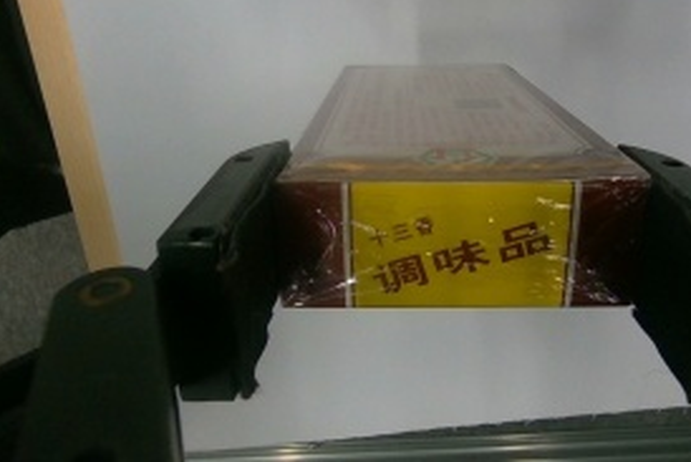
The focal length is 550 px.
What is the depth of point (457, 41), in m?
0.281
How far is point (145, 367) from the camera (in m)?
0.054
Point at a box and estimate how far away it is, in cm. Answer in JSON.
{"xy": [460, 203], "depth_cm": 7.2}
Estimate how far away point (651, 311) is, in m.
0.078
